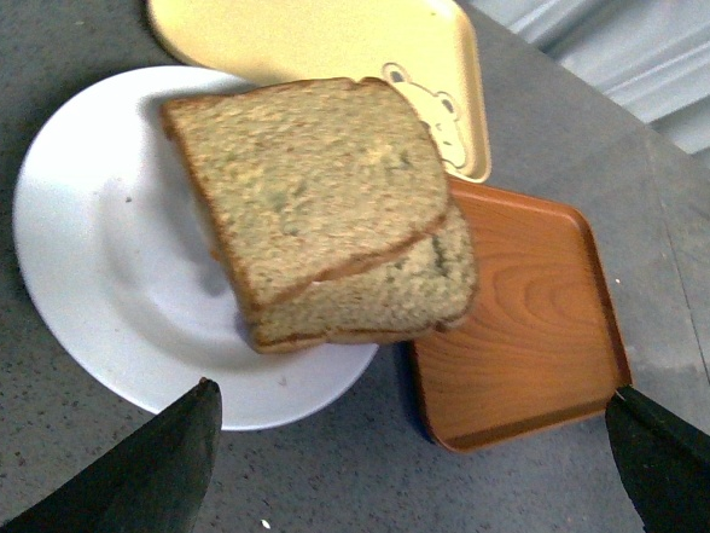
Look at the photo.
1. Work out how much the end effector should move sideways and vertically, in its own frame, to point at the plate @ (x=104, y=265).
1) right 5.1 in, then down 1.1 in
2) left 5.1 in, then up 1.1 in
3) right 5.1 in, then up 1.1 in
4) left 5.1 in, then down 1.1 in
4)
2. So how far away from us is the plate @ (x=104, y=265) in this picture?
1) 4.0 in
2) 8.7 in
2)
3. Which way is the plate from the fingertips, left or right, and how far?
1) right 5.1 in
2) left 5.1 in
2)
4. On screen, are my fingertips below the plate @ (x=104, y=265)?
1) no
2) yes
2)
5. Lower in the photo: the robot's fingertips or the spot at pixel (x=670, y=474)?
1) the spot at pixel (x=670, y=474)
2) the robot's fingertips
1)
